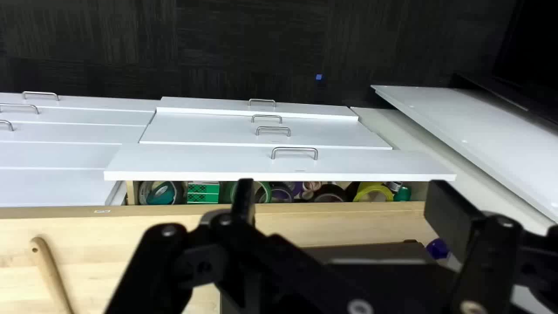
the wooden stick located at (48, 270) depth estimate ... 57.2 centimeters
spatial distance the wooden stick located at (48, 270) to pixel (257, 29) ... 108.3 centimeters
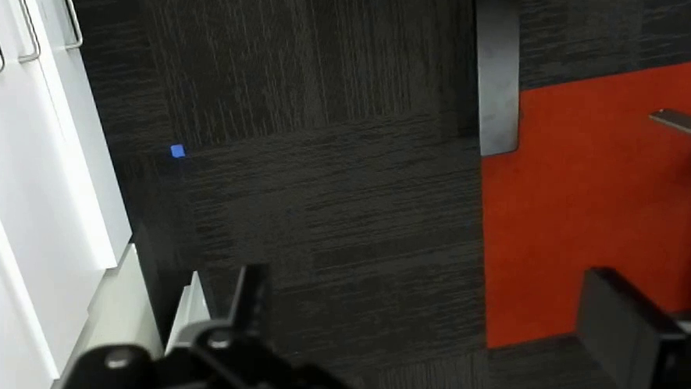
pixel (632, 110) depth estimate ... 122.0 centimeters
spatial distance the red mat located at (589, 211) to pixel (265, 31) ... 78.9 centimeters
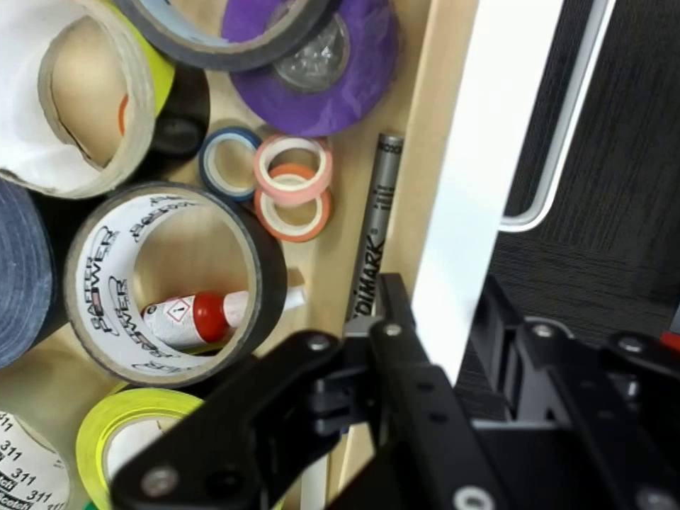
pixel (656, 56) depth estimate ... 82.3 centimeters
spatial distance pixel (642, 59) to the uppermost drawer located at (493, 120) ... 86.8 centimeters
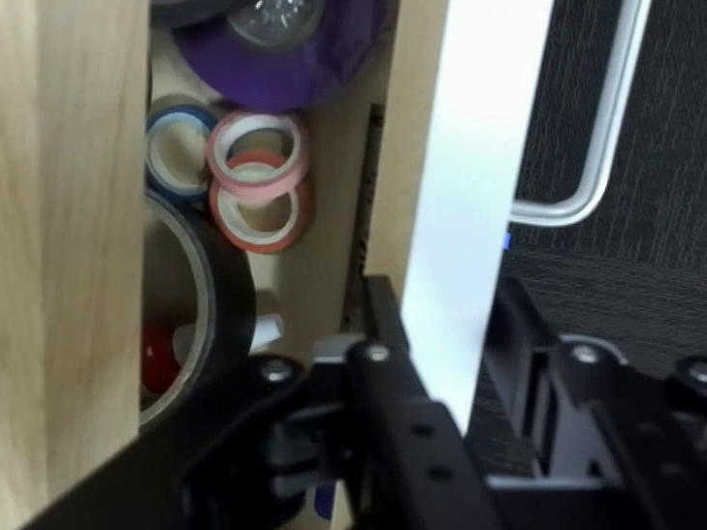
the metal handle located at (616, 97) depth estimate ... 19.5 centimeters
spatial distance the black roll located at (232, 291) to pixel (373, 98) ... 7.8 centimeters
